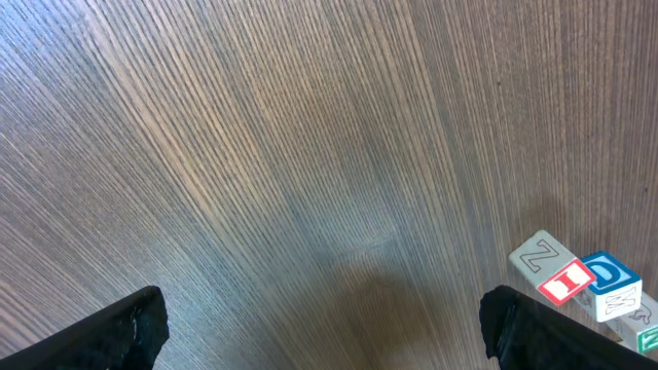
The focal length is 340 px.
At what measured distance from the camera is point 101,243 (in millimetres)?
185

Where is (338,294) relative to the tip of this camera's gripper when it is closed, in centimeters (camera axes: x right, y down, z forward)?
(0.6, 4.0, 13.0)

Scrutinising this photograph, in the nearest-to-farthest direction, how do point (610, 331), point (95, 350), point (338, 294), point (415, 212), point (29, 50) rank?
1. point (95, 350)
2. point (29, 50)
3. point (415, 212)
4. point (338, 294)
5. point (610, 331)

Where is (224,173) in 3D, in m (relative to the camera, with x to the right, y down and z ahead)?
(-0.056, -0.007, 0.175)

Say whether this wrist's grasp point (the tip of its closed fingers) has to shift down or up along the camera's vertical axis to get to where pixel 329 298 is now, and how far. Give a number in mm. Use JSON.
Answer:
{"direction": "down", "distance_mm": 42}

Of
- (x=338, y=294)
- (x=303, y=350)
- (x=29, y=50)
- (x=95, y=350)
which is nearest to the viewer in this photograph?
(x=95, y=350)

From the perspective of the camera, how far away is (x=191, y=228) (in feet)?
0.615

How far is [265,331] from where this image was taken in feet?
0.763

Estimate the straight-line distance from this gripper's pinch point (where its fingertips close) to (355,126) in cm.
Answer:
10.2

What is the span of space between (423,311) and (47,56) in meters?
0.261

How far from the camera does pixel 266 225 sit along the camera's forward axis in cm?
19.3

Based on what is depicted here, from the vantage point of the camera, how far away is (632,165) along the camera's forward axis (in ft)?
0.681

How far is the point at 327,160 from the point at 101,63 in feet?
0.368

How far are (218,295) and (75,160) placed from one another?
0.362 feet

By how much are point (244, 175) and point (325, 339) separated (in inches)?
5.61

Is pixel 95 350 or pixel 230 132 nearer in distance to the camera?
pixel 95 350

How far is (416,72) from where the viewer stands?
0.164 meters

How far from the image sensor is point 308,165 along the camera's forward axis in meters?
0.180

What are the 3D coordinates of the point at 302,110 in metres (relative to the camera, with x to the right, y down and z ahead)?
(-0.014, -0.037, 0.166)

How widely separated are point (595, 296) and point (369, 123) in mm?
190

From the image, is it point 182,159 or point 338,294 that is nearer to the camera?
point 182,159

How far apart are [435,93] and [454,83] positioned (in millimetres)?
11

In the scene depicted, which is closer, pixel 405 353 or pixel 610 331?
pixel 405 353

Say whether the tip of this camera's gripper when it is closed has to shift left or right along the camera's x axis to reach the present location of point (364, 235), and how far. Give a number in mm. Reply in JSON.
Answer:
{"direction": "right", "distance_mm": 22}

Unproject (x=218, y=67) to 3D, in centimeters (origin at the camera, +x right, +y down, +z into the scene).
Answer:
(-5.1, -5.4, 15.1)

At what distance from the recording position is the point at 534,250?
0.715ft

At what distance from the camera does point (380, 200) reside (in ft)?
0.641
